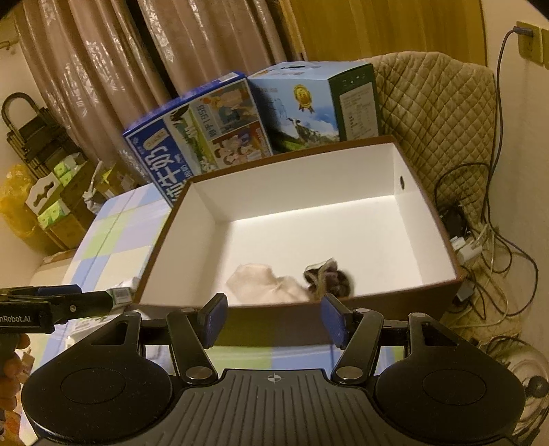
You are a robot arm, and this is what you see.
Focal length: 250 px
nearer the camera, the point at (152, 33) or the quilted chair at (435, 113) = quilted chair at (435, 113)
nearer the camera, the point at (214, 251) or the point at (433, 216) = point at (433, 216)
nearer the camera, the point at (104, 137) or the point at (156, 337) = point at (156, 337)
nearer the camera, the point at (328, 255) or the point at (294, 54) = point at (328, 255)
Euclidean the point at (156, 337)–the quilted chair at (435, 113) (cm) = 69.3
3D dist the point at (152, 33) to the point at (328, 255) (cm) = 155.6
